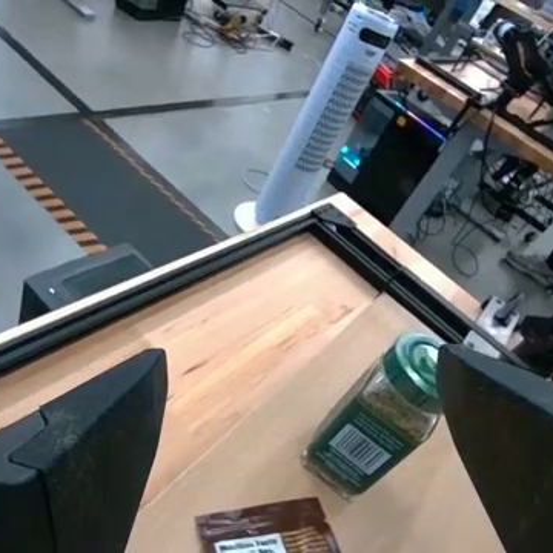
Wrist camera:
### Relative to the green-lidded jar, is the camera's pointing error a rightward one?
No.

### If you edit the photo so the green-lidded jar and the brown packet @ (281, 527) trade places, would the green-lidded jar then be on the left or right of the brown packet @ (281, 527)?
Left.

